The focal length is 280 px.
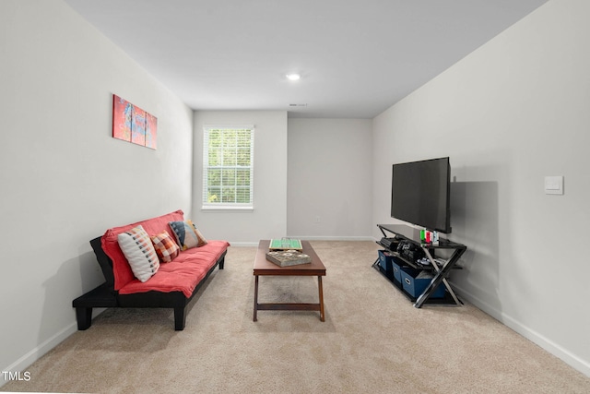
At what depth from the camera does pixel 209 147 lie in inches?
204

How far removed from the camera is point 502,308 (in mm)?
2406

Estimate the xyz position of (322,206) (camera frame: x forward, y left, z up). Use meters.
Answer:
(5.83, -0.57, -0.19)

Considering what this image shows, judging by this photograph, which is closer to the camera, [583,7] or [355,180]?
[583,7]

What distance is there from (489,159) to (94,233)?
11.9ft

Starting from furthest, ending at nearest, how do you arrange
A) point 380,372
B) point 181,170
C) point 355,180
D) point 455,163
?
point 355,180
point 181,170
point 455,163
point 380,372

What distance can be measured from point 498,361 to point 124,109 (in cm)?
383

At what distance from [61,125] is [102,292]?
4.37 feet

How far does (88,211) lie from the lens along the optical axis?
233cm

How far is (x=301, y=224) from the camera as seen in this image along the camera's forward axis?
19.1ft

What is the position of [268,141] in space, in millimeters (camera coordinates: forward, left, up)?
(5102, 485, 1022)

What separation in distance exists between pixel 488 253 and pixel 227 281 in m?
2.75

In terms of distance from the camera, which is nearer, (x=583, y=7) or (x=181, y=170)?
(x=583, y=7)

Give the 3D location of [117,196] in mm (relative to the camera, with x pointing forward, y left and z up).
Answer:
(2754, 1770, 9)

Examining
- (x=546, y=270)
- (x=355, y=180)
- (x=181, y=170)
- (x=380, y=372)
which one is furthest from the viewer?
(x=355, y=180)

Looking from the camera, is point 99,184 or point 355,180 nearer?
point 99,184

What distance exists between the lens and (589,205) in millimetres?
1766

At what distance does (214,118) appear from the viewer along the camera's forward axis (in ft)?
16.8

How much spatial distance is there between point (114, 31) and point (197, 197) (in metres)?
3.07

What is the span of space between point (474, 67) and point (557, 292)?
7.03ft

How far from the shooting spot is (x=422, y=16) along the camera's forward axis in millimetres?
2197

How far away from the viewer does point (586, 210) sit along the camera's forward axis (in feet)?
5.84

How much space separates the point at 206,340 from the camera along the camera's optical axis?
2.08 meters
